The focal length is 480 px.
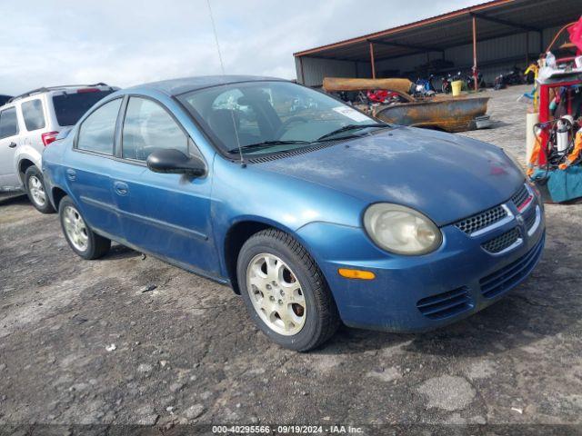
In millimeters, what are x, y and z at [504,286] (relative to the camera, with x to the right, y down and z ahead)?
(1049, 338, 2357)

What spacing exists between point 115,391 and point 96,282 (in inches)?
70.5

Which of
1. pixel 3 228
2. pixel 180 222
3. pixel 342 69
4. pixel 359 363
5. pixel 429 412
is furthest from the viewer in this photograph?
pixel 342 69

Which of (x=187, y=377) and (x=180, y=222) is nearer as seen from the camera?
(x=187, y=377)

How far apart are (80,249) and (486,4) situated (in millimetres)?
22032

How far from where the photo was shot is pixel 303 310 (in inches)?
100

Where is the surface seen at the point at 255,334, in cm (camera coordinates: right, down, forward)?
(-21, 70, 285)

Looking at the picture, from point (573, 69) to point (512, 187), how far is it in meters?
2.72

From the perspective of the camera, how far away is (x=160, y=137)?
3.20 metres

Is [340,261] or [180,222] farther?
[180,222]

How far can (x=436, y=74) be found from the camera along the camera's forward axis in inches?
1302

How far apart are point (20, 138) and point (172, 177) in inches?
214

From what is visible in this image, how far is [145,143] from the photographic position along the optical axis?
10.9 feet

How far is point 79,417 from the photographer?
2326 millimetres

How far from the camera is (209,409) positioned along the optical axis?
2.26 metres

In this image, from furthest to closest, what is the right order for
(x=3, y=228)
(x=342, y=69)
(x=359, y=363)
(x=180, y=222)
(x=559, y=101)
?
1. (x=342, y=69)
2. (x=3, y=228)
3. (x=559, y=101)
4. (x=180, y=222)
5. (x=359, y=363)

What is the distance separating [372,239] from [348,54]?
33.5m

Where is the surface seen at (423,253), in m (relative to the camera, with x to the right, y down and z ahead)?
(0.58, 0.16, 2.12)

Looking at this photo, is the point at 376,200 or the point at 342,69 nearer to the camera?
the point at 376,200

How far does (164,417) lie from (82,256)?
9.44 ft

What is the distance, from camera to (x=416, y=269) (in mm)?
2098

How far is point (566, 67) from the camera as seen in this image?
4637mm

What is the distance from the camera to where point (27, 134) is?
702cm
